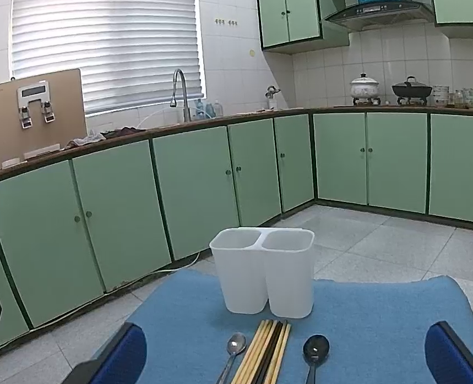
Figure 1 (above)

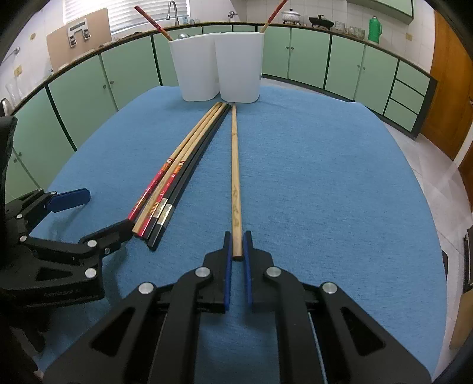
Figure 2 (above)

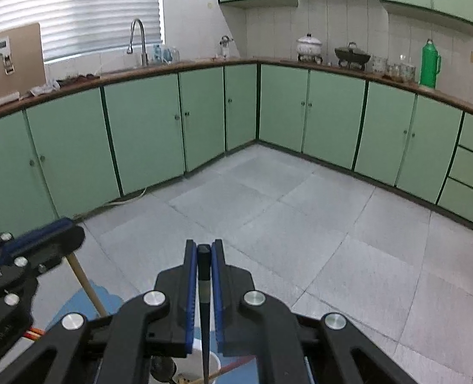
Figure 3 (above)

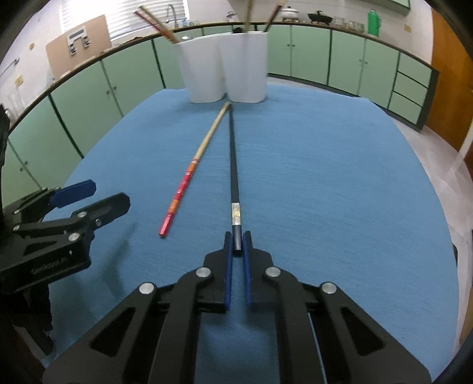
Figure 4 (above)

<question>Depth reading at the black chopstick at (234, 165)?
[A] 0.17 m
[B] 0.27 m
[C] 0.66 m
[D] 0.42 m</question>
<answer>A</answer>
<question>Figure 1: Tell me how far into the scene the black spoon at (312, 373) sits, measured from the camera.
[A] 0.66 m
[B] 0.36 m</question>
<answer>B</answer>
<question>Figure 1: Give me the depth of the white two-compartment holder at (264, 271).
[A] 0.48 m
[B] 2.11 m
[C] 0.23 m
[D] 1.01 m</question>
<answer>A</answer>
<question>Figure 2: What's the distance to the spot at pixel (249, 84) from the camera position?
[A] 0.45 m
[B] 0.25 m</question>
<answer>B</answer>
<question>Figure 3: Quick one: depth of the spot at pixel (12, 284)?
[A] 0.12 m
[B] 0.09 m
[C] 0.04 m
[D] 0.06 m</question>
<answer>B</answer>
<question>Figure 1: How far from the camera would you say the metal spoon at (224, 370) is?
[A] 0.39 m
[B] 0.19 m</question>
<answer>A</answer>
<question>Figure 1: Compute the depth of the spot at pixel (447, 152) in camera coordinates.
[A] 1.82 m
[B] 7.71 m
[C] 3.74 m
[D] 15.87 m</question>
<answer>A</answer>
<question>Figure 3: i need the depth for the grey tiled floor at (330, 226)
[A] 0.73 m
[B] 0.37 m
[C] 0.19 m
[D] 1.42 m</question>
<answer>D</answer>
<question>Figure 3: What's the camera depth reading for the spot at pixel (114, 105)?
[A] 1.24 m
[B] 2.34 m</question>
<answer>A</answer>
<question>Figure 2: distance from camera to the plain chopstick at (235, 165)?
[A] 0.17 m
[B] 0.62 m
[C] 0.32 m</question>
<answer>A</answer>
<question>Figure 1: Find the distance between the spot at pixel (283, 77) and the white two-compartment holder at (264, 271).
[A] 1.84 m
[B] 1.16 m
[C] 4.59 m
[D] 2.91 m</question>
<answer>D</answer>
